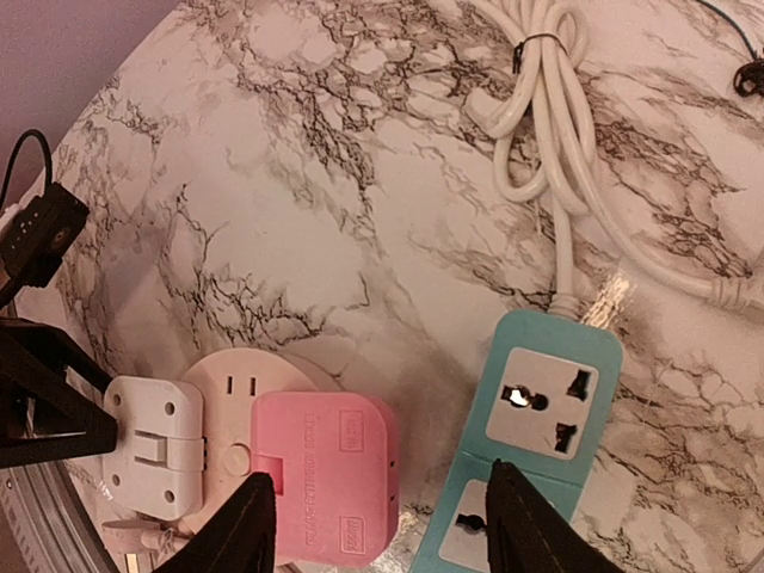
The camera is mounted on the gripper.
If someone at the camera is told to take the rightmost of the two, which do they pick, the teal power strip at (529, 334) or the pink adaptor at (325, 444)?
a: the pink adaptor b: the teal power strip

b

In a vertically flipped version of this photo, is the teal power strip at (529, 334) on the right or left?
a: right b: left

a

